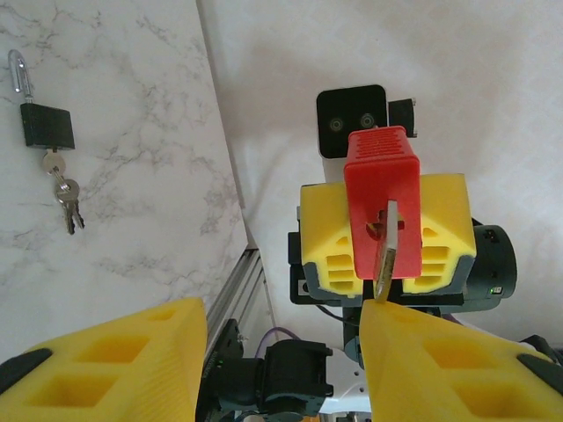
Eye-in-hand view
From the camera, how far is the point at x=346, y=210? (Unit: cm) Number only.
12.6

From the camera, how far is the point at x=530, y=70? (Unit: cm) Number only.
55.0

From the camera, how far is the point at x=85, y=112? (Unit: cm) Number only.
28.4

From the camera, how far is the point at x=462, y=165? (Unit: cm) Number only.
61.7

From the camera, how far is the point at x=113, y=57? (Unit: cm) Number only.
32.7

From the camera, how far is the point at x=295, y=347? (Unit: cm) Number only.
42.1

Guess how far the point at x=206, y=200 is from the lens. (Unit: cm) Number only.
50.1

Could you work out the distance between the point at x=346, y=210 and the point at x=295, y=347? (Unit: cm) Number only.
34.0

